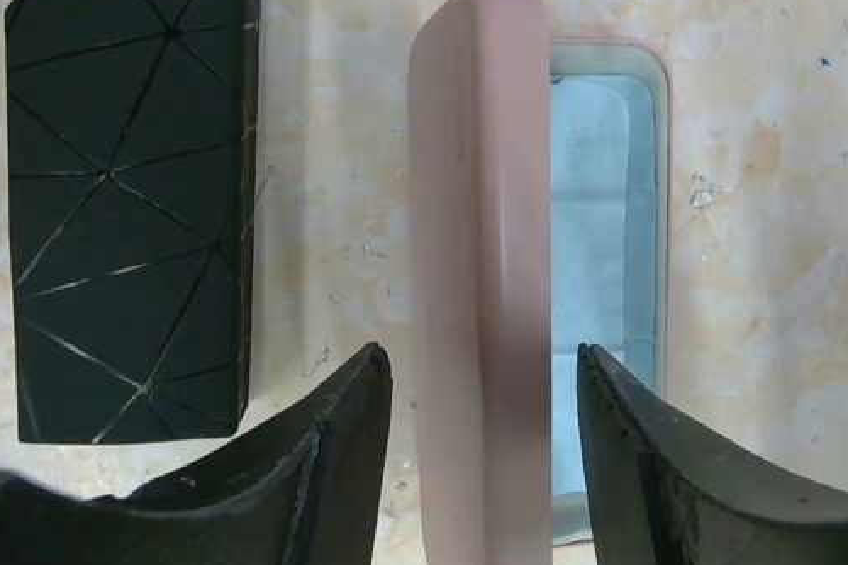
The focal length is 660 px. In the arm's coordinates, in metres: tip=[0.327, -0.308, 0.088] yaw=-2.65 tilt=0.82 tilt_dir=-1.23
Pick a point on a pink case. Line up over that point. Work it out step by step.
Pink case: pixel (480, 328)
Going straight down, the gripper lands at: (484, 362)
Gap right in the picture: about -0.002 m
Gap up in the picture: about 0.010 m
Picture right, in the arm's axes = (cos(yaw), sin(yaw)) = (cos(-2.65), sin(-2.65)) = (-0.882, -0.472)
Picture up, in the arm's axes = (-sin(yaw), cos(yaw)) = (0.472, -0.882)
Move = gap right * picture right + gap up * picture up = -0.002 * (-0.882, -0.472) + 0.010 * (0.472, -0.882) = (0.006, -0.008) m
New position = tip + move = (0.327, -0.308) + (0.006, -0.008) = (0.333, -0.316) m
Distance to move = sqrt(0.006^2 + (-0.008)^2) = 0.010 m
Lined up to begin with (within 0.02 m)? 0.010 < 0.02, so yes
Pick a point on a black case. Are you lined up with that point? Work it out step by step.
Black case: pixel (133, 158)
Going straight down, the gripper lands at: (484, 362)
Gap right in the picture: about -0.084 m
Gap up in the picture: about 0.048 m
Picture right, in the arm's axes = (cos(yaw), sin(yaw)) = (cos(-2.65), sin(-2.65)) = (-0.882, -0.472)
Picture up, in the arm's axes = (-sin(yaw), cos(yaw)) = (0.472, -0.882)
Move = gap right * picture right + gap up * picture up = -0.084 * (-0.882, -0.472) + 0.048 * (0.472, -0.882) = (0.097, -0.003) m
New position = tip + move = (0.327, -0.308) + (0.097, -0.003) = (0.424, -0.311) m
Distance to move = sqrt(0.097^2 + (-0.003)^2) = 0.097 m
Lined up (within 0.02 m)? 0.097 >= 0.02, so no
